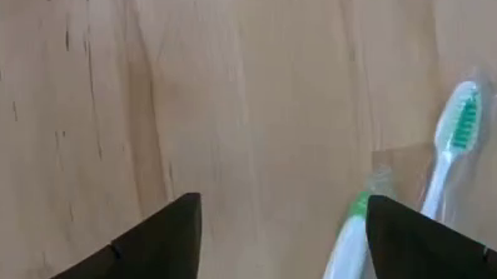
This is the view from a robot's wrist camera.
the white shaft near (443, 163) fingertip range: 10.5cm
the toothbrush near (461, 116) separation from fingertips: 11.6cm
